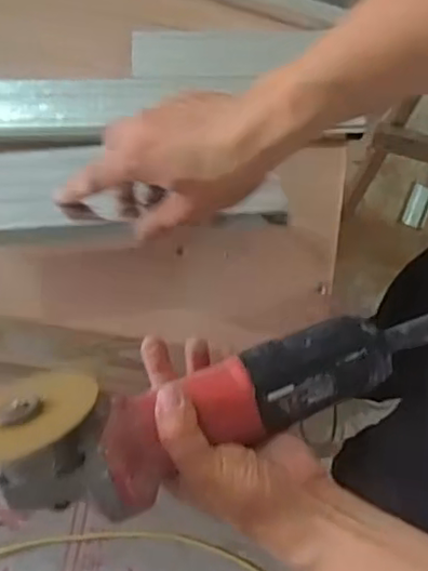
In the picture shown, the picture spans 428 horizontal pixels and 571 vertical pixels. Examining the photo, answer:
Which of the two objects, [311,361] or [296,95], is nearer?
[296,95]

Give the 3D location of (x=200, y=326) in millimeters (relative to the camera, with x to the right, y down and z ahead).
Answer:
(-11, 33, 551)

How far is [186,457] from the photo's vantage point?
1.298 ft

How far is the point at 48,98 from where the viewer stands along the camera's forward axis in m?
0.568

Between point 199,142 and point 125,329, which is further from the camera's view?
point 125,329

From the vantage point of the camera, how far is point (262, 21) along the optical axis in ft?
1.998

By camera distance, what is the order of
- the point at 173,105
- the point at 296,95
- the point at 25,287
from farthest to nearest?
the point at 25,287 → the point at 173,105 → the point at 296,95

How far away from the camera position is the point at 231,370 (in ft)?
1.417

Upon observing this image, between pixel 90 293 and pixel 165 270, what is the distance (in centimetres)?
6.5

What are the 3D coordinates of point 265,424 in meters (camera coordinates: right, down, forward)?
(0.033, 0.089, 0.427)

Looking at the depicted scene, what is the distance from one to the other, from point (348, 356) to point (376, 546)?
0.383 feet

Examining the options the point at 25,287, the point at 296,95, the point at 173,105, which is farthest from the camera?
the point at 25,287

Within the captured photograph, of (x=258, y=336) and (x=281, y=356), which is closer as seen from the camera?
(x=281, y=356)

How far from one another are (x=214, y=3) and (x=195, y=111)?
25.0cm

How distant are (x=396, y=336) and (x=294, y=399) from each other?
3.45 inches

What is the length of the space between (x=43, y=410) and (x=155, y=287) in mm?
178

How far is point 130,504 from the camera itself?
0.406 m

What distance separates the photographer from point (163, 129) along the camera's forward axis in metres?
0.424

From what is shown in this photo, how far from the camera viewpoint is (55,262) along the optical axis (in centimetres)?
55.6

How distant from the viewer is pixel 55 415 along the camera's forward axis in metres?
0.395

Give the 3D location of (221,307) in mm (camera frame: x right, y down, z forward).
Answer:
(6, 18, 556)

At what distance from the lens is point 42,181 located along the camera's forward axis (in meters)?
0.556

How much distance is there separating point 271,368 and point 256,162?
0.132 m
